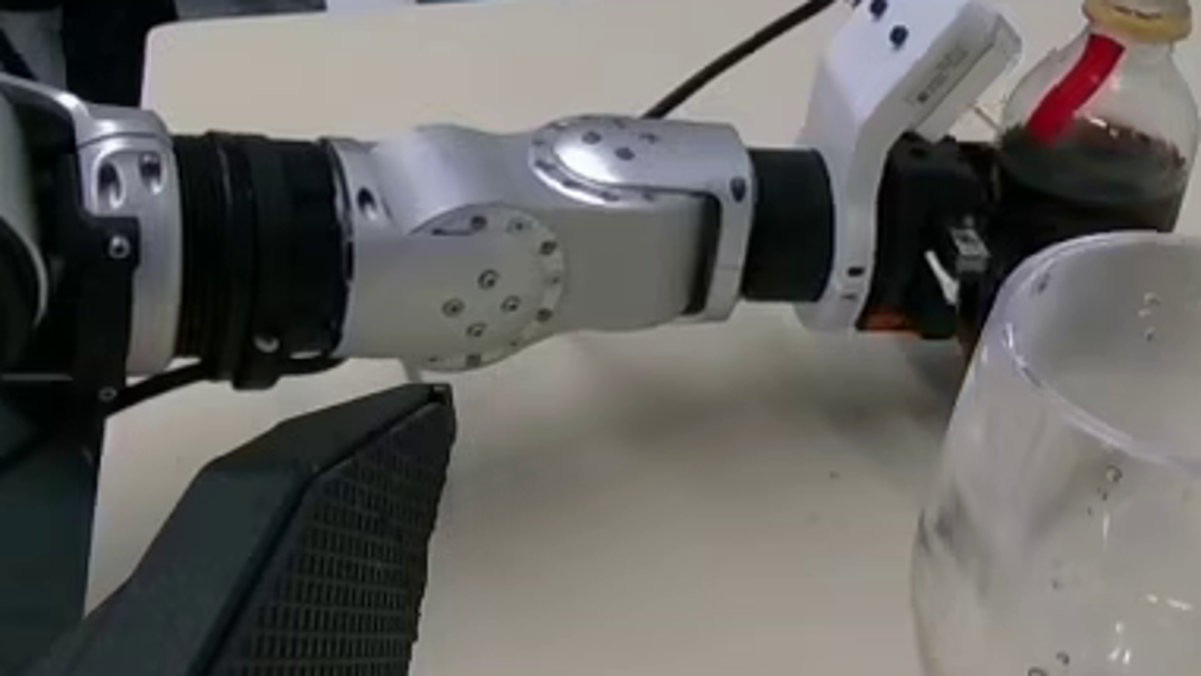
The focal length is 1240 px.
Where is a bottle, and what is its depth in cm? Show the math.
Position in the image: (1101, 133)
Opposite edges: (1004, 114), (1199, 114)
Size in the image = 1199 − 1004 = 195 px
Actual size ≈ 5.8 cm
Distance = focal length × actual size ÷ size in the image = 1240 × 5.8 ÷ 195 = 36.9 cm
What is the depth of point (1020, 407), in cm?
17.0
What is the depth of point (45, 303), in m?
0.27
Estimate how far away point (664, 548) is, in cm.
35.3
